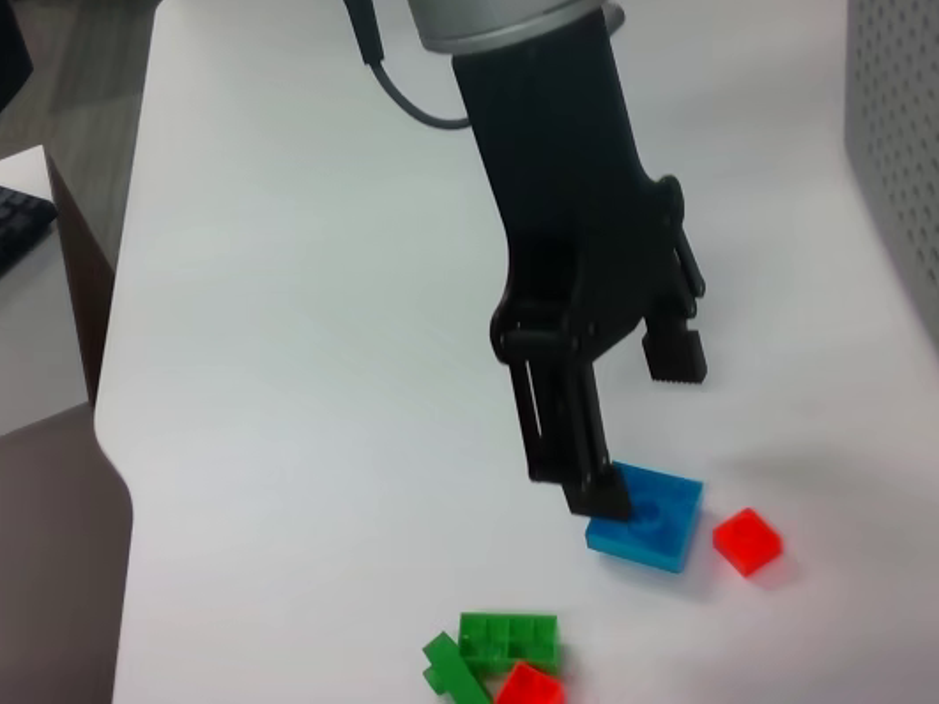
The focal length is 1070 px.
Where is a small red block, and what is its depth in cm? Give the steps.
Position in the image: (745, 536)
Opposite edges: (729, 561), (766, 523)
Apparent span = sqrt((766 - 729)^2 + (561 - 523)^2) = 53 px
Physical span: about 1.8 cm
Distance = focal length * physical span / apparent span = 1070 * 1.8 / 53 = 36.3 cm
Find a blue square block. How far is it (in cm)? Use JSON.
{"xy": [653, 536], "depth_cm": 35.7}
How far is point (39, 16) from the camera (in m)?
2.574
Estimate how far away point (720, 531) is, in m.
0.354
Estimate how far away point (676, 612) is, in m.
0.346
